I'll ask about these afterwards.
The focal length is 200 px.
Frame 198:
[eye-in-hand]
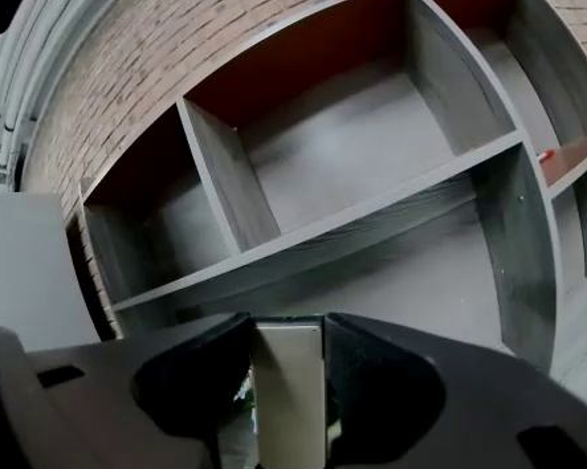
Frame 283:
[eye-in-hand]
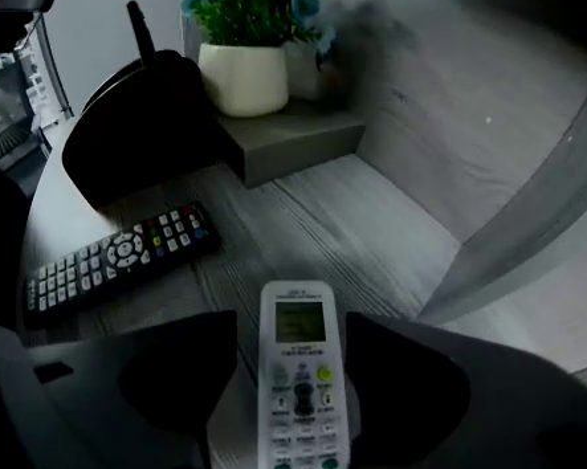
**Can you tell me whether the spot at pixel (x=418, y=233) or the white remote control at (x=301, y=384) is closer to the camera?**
white remote control at (x=301, y=384)

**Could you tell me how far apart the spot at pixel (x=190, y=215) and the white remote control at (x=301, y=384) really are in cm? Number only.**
15.2

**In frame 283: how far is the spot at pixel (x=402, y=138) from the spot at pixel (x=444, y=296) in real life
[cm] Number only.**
18.6

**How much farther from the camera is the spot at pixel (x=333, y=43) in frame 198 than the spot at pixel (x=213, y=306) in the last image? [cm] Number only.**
5.3

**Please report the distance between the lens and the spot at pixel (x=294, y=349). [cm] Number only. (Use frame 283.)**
11.5

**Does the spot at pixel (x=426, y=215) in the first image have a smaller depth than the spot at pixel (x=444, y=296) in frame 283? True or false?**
false

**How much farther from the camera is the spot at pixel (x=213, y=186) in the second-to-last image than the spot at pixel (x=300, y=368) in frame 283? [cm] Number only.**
8.8

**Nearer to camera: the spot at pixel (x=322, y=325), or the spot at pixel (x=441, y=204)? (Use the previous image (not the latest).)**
spot at pixel (x=322, y=325)

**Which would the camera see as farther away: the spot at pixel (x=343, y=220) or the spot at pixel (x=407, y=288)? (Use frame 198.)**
spot at pixel (x=407, y=288)

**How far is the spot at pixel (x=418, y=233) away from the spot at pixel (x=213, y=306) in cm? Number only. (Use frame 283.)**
21.5

